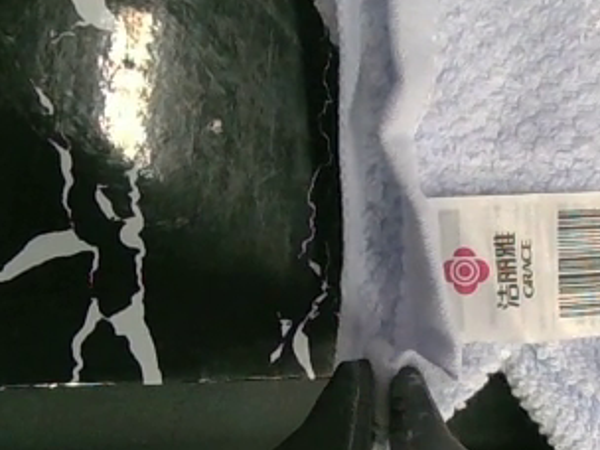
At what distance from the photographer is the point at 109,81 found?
0.456ft

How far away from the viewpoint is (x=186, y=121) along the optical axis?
14.6cm

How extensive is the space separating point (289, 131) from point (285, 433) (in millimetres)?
68

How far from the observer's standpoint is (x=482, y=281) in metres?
0.151

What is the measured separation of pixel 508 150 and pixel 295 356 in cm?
6.2

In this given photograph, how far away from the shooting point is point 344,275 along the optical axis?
15.0cm

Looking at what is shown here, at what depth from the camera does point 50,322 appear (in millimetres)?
144

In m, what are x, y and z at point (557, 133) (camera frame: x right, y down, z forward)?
(0.053, -0.019, 0.155)

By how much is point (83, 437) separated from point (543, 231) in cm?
10.1

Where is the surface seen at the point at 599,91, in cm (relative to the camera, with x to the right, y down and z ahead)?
(6.2, -2.8, 15.7)

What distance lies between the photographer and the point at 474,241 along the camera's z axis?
15.0 cm

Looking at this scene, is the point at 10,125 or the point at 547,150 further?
the point at 547,150

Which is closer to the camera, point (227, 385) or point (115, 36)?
point (115, 36)

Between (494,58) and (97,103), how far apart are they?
7.4 cm

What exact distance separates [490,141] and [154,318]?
0.074 metres

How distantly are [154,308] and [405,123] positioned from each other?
59 mm

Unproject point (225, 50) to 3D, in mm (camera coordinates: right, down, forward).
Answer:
(-13, -31, 145)

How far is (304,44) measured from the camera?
15.1 cm

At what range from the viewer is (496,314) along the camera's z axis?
0.153 metres

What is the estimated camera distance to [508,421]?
19.8 cm
